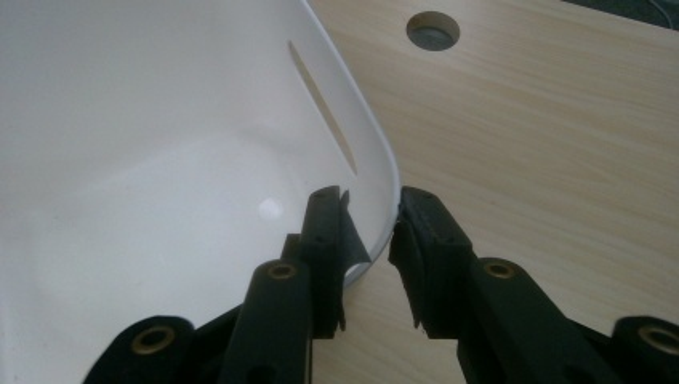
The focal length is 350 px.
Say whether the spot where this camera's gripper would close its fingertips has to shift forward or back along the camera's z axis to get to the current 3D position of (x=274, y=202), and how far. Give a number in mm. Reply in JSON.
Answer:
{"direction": "forward", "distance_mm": 134}

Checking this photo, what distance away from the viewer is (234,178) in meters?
0.255

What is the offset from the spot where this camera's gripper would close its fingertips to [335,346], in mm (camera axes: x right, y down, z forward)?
(-11, 94, 113)

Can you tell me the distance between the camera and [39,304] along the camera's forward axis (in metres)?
0.227

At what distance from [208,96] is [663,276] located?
340 millimetres

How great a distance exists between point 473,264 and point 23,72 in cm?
28.0

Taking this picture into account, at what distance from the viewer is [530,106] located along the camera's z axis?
288 millimetres

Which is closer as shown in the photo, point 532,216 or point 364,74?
point 532,216

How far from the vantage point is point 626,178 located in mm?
262

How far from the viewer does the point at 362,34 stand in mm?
323

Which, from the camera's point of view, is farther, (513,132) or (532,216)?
(513,132)

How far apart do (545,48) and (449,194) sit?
17.2 cm

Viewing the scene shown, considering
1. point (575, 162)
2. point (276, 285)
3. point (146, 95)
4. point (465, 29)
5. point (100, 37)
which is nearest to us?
point (276, 285)

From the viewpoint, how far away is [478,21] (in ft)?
1.063

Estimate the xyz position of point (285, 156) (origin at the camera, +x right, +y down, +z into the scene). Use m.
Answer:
(-0.038, -0.026, 0.251)

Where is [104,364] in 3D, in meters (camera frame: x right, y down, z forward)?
(-0.035, 0.026, 0.052)

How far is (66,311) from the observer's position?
0.745 feet

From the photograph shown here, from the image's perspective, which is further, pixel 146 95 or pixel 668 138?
pixel 668 138

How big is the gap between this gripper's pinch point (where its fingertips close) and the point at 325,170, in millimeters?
124

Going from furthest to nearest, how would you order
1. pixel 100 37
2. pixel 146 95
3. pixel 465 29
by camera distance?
pixel 465 29, pixel 146 95, pixel 100 37

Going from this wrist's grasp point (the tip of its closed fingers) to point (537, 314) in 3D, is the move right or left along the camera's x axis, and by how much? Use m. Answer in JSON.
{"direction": "right", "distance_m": 0.024}

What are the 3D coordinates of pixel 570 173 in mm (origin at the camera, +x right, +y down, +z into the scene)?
(178, -14, 265)

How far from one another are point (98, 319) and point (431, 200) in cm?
23.9

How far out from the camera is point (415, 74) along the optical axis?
0.304 metres

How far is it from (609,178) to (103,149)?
378 mm

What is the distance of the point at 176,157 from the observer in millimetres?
261
